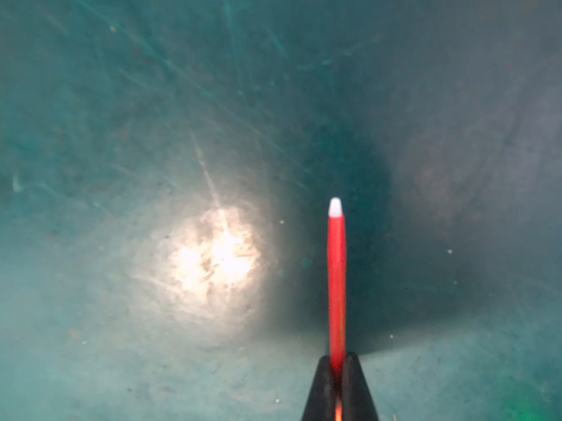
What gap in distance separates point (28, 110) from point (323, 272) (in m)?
0.084

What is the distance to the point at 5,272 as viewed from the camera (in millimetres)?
103

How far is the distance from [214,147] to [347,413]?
0.073 m

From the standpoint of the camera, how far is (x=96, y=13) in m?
0.073

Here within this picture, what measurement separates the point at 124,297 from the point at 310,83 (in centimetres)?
8.3

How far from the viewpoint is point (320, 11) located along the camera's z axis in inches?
2.56

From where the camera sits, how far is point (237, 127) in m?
0.077

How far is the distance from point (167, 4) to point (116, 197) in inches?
1.87

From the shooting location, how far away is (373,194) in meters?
0.078

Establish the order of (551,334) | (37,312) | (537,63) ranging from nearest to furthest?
(537,63) < (551,334) < (37,312)

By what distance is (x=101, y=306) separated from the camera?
10.4 cm

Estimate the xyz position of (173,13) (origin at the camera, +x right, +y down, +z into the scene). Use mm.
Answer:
(-23, -41, 70)

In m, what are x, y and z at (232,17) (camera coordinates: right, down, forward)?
(-0.010, -0.040, 0.068)

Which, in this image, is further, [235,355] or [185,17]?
[235,355]

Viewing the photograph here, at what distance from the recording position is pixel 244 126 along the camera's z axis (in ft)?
0.252

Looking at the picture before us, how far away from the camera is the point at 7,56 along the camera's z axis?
3.11 inches

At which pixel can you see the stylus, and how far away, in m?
(336,282), 0.085 m

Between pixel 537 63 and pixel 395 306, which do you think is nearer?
pixel 537 63
